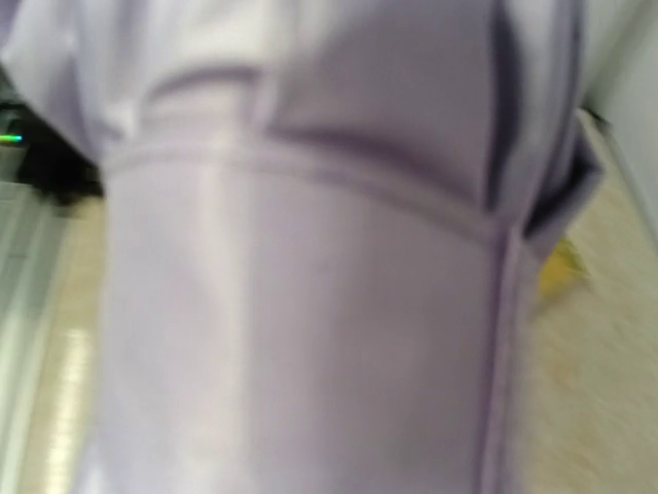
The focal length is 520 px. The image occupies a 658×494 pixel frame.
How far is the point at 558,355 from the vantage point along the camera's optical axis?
1.658 ft

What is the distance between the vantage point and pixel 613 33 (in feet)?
2.39

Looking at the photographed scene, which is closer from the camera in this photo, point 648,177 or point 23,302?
point 23,302

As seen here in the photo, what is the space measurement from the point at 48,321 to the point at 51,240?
8.9 centimetres

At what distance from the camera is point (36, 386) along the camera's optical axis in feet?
1.29

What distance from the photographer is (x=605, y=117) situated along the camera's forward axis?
0.80m

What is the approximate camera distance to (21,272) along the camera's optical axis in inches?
17.69

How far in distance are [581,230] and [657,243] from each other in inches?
5.08

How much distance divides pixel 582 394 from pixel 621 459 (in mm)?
74

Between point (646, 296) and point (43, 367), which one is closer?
point (43, 367)

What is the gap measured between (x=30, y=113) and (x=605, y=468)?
27.27 inches

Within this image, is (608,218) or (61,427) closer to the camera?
(61,427)

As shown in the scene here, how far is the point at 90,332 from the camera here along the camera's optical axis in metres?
0.43

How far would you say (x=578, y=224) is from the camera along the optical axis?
626 mm

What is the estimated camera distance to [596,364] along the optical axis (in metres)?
0.51

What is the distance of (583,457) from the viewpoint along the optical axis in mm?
443

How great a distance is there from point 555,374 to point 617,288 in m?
0.16

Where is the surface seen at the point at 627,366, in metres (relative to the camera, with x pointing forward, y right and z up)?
(0.511, 0.328, -0.129)

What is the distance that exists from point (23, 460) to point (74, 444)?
4.3 cm

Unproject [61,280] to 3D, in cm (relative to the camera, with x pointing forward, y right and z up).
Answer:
(45.4, -24.3, -3.0)

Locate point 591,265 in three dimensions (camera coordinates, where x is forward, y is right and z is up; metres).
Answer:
(0.589, 0.322, -0.021)
